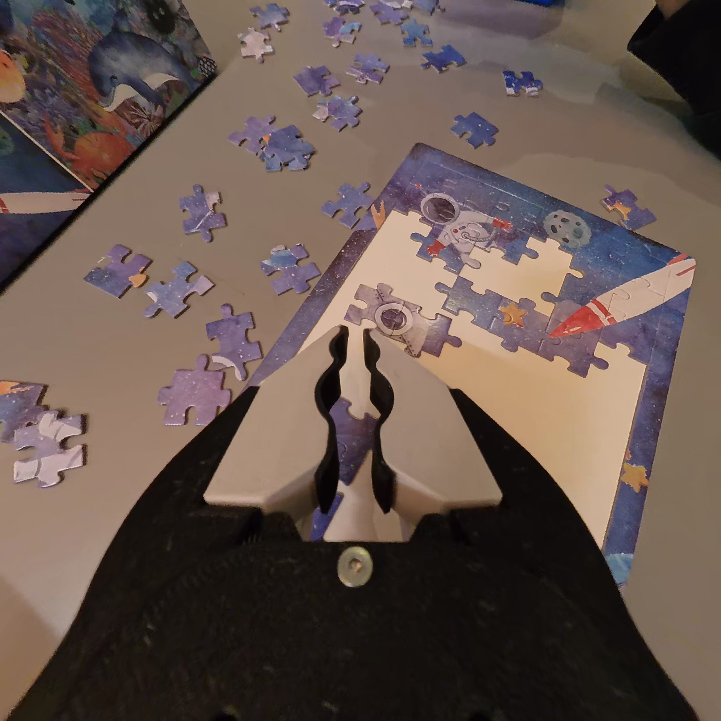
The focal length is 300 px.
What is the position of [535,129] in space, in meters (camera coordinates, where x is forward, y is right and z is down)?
(0.247, 0.143, -0.189)

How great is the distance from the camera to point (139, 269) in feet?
0.63

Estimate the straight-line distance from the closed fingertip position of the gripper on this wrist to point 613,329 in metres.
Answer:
0.16

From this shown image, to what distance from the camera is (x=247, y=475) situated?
69 mm

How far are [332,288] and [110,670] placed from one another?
0.18 metres

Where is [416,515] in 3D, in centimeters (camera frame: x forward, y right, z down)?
(7.0, 1.3, 3.6)

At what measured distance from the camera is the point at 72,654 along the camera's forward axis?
44mm

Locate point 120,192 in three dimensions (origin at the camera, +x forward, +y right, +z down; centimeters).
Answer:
(21.0, -16.7, -11.7)

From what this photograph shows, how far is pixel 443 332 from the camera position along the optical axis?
186 mm

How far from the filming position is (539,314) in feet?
0.63

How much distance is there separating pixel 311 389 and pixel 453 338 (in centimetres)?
11.8

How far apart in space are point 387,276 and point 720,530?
0.736 feet

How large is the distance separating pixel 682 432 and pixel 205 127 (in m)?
0.38

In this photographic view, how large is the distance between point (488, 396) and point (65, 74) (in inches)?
12.41

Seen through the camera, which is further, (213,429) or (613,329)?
(613,329)

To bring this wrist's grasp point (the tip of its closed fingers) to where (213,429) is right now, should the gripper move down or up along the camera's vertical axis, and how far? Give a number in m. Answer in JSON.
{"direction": "down", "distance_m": 0.033}

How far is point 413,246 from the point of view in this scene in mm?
207

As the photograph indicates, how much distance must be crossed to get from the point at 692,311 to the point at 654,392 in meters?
0.07

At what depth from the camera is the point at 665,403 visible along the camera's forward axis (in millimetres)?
177

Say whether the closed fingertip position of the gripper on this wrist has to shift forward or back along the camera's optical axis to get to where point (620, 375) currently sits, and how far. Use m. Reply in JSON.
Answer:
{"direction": "forward", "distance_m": 0.029}

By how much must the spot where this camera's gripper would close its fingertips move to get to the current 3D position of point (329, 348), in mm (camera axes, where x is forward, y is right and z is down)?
(-38, -12, 10)

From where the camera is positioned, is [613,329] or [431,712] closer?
[431,712]

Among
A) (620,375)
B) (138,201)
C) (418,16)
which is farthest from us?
(418,16)

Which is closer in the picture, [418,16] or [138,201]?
[138,201]

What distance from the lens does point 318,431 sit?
0.08m

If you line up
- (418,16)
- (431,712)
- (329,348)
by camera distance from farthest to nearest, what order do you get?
(418,16) > (329,348) > (431,712)

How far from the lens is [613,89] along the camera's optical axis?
0.27 metres
